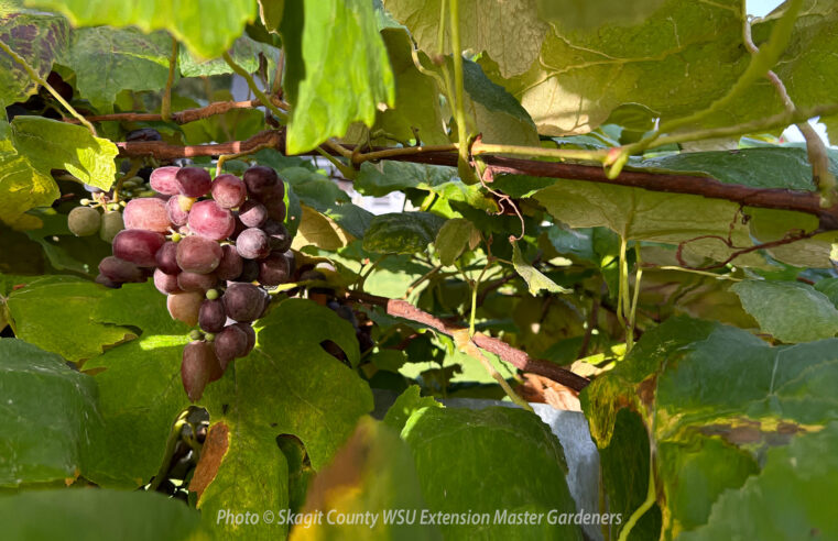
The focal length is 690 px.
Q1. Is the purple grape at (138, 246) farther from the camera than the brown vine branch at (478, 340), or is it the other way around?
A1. It would be the brown vine branch.

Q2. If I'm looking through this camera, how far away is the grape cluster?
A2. Close to 31.8 cm.

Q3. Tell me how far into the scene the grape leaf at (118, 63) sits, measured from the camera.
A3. Roughly 42.9 cm.

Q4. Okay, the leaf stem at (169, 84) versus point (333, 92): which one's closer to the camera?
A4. It looks like point (333, 92) is nearer.

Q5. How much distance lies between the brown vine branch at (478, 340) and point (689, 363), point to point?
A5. Straight line: 14.6 cm.

